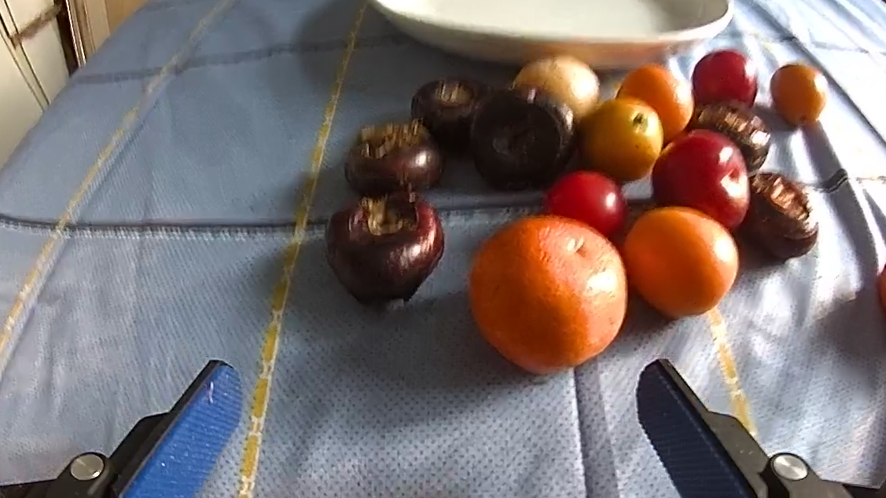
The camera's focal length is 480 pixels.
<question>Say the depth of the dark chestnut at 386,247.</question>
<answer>16.2 centimeters</answer>
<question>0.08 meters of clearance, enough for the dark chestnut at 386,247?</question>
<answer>yes</answer>
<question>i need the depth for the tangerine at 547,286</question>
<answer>12.4 centimeters</answer>
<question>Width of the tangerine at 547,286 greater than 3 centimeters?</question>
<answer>yes</answer>
